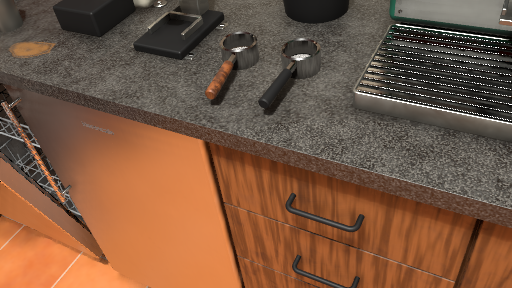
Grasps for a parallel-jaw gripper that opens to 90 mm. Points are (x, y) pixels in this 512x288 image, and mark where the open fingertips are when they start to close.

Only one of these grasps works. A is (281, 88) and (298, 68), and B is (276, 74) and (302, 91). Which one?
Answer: B

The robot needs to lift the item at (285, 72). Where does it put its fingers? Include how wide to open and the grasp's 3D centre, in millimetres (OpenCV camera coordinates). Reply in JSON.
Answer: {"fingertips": [[275, 73], [305, 83]], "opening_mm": 62, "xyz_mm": [59, -113, 796]}

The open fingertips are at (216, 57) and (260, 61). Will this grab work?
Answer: Yes

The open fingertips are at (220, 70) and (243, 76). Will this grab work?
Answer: Yes

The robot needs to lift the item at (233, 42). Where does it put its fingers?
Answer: [[214, 59], [256, 65]]

